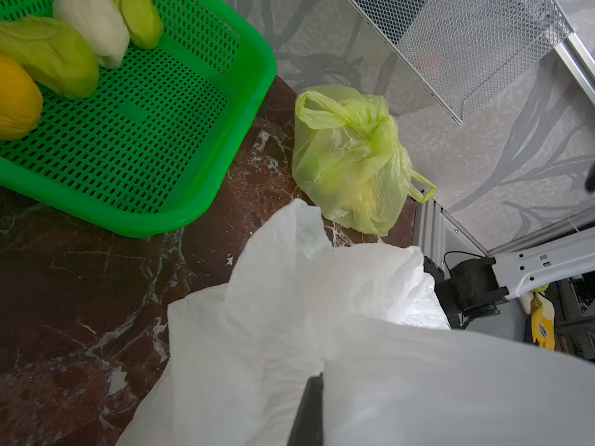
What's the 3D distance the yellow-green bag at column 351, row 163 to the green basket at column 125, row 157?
Straight line: 0.302 meters.
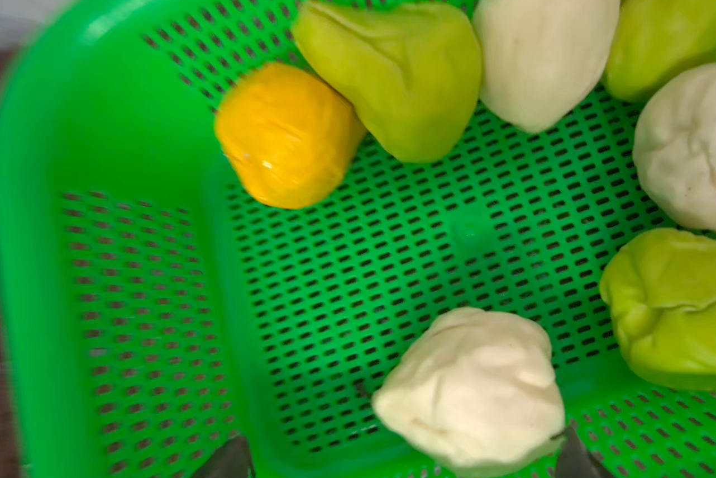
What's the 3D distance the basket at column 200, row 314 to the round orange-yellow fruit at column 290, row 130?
Straight line: 0.108 meters.
